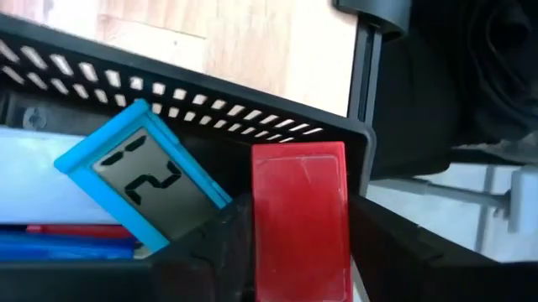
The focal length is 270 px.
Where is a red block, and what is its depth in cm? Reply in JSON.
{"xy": [300, 220], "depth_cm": 9.0}
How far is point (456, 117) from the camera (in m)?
0.424
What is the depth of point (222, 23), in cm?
13.6
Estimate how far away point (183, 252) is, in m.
0.061
